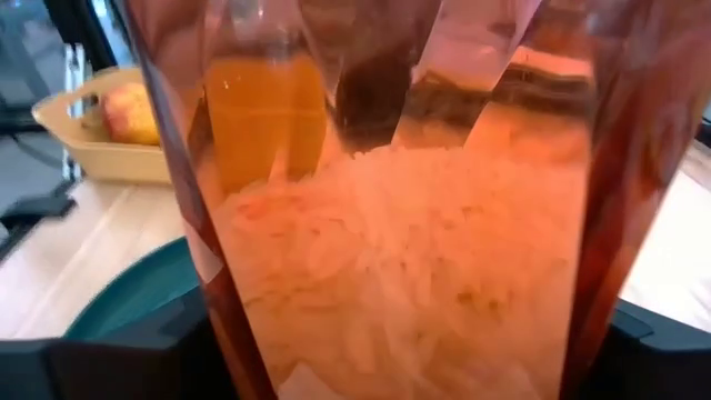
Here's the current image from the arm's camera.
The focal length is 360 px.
Find how much the cup at 400,223 is above or below the end effector axis, per the wrist camera. Round it.
Up by 3 cm
What's the camera's distance to the cup at 400,223? Round it.
Approximately 6 cm
